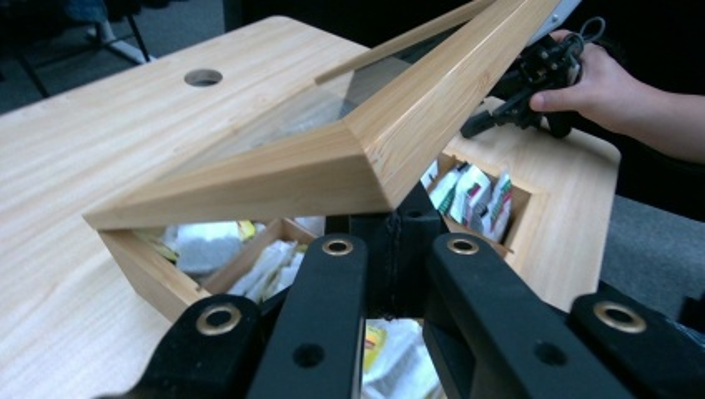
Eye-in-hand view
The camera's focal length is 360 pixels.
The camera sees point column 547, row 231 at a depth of 35.7 centimeters.
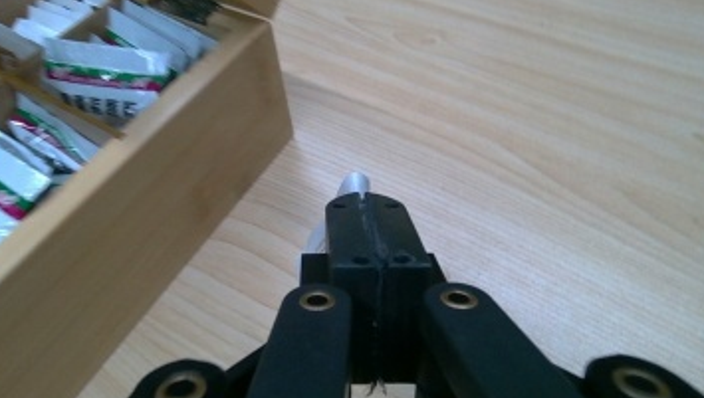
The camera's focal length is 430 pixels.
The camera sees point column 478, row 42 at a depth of 28.6 centimeters.
